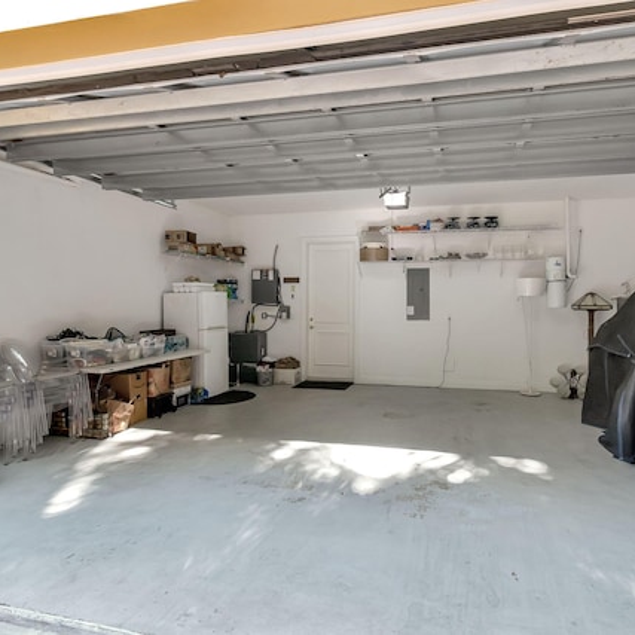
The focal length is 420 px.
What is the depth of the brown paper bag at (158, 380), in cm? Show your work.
Opposite edges: (158, 365), (158, 396)
Physical size ≈ 36.7 cm
Size in the image = 396 - 365 = 31 px
Depth = focal length * physical size / size in the image = 420 * 36.7 / 31 = 497.2 cm
